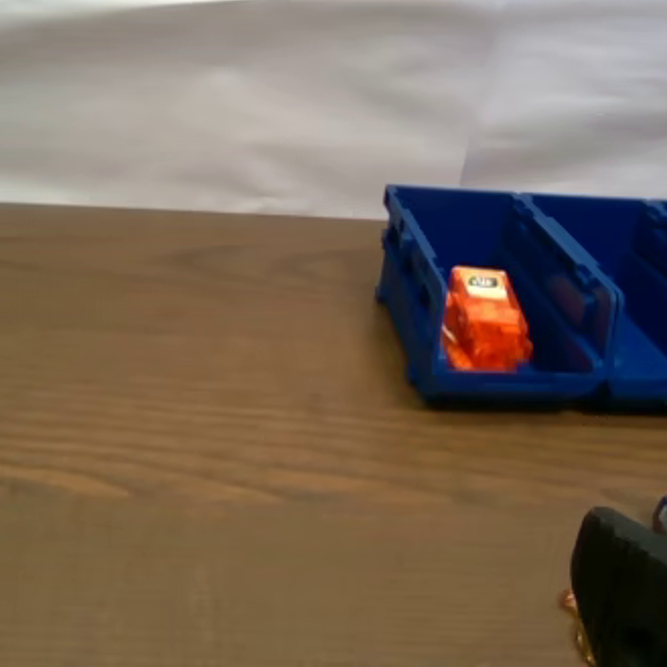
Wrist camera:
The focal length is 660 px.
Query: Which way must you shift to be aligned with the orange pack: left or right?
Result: right
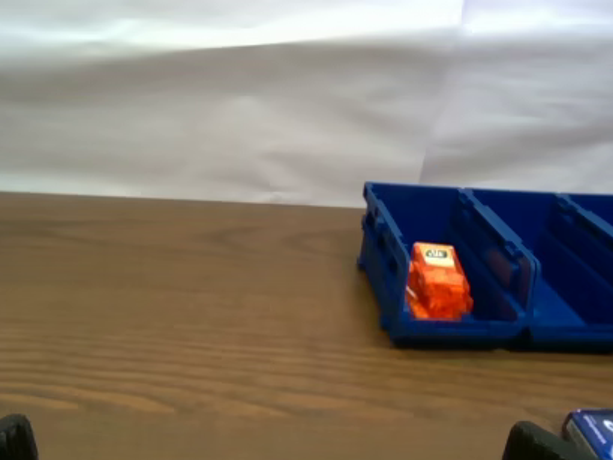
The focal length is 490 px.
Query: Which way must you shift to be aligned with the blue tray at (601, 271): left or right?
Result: right
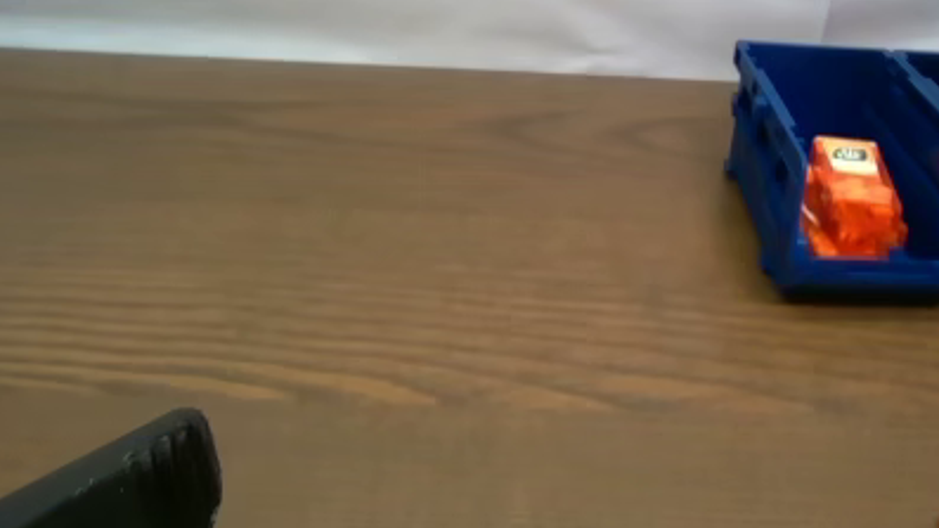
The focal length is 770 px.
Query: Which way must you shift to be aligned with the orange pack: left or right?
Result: right
